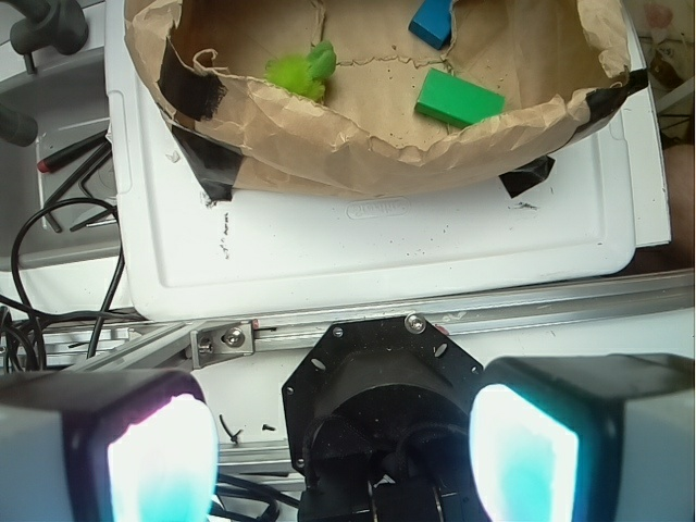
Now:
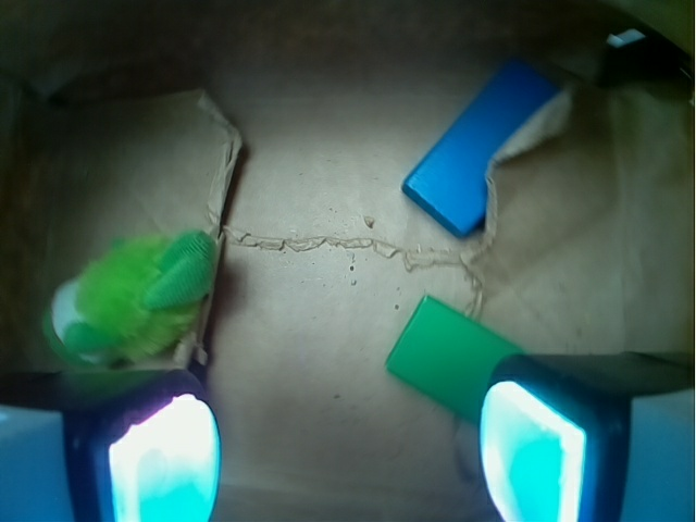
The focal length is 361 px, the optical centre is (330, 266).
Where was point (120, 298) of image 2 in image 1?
[295, 75]
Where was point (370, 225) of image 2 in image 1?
[394, 48]
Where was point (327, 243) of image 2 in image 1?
[375, 59]
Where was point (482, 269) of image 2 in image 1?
[452, 59]
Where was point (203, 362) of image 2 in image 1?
hidden
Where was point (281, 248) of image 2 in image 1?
[351, 64]
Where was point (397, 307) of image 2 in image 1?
[413, 86]
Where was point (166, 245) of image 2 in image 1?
[309, 53]
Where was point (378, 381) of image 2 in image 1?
[410, 121]
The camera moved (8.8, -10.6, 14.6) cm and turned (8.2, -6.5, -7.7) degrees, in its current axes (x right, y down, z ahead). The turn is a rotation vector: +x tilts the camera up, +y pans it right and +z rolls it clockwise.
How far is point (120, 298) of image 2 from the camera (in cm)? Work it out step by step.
Match in image 1: (295, 75)
Lens distortion: small
With the camera's turn undone = (295, 75) rotated by (-8.2, 6.5, 7.7) degrees = (358, 137)
Shift in x = 358 − 120 = 238 px
Pixels from centre = 358 − 330 = 28 px
Depth = (focal length × move right − pixels from centre × move ahead) ÷ shift = (361 × 8.8 − 28 × 14.6) ÷ 238 = (3176.8 − 408.8) ÷ 238 = 2768 ÷ 238 = 11.6 cm
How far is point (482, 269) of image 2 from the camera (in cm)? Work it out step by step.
Match in image 1: (452, 59)
Lens distortion: too large to triangulate
Depth by eye ≈ 12.9 cm
